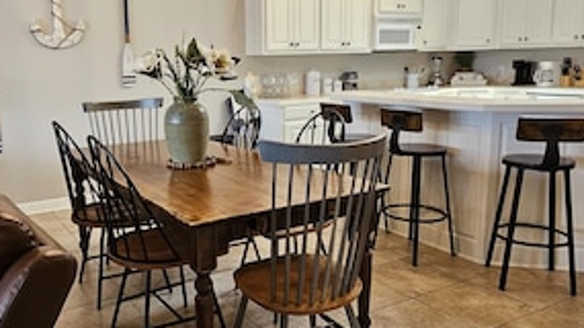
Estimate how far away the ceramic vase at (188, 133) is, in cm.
281.6
